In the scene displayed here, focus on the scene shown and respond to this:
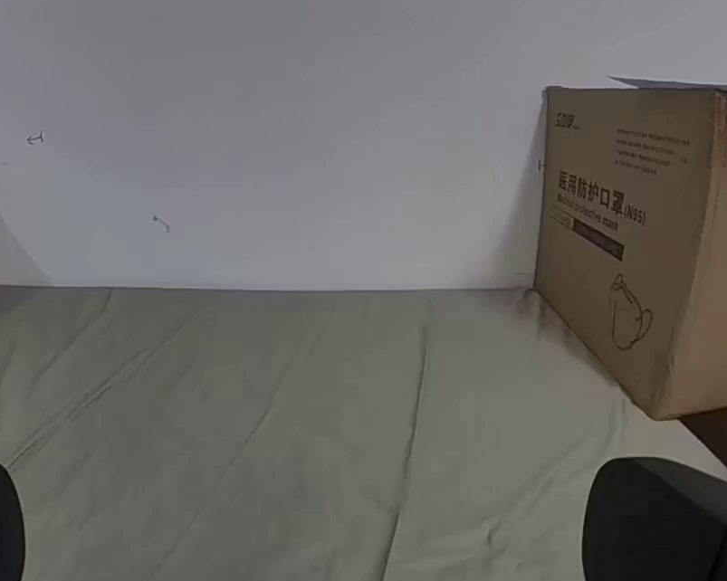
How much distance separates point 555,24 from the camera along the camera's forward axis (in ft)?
3.46

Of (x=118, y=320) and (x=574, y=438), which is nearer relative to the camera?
(x=574, y=438)

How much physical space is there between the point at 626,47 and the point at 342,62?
710 millimetres

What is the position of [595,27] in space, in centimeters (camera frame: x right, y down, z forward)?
(57.9, -60.9, 105.9)

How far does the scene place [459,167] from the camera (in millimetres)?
1171

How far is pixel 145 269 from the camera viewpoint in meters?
1.20

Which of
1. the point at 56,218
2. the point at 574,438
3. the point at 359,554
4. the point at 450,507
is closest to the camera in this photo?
the point at 359,554

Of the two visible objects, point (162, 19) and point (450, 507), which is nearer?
point (450, 507)

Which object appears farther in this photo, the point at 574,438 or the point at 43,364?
the point at 43,364

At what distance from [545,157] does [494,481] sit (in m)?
0.83

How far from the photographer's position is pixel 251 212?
3.834 feet

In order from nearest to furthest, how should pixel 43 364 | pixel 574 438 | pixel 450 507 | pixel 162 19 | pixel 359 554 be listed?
1. pixel 359 554
2. pixel 450 507
3. pixel 574 438
4. pixel 43 364
5. pixel 162 19

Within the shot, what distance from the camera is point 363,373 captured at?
2.842 feet

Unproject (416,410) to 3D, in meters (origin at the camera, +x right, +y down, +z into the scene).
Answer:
(0.081, 0.181, 0.766)

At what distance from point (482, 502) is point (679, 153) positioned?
0.55m

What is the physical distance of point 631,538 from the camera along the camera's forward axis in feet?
0.25

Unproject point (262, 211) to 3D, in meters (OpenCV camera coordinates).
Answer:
(-0.235, -0.183, 1.170)

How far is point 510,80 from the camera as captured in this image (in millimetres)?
1101

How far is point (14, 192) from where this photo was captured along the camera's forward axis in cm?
109.8

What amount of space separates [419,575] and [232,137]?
37.84 inches

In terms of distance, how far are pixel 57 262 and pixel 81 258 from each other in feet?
0.24

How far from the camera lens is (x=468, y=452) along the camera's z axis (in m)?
0.68

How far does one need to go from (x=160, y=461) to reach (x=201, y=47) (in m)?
0.88
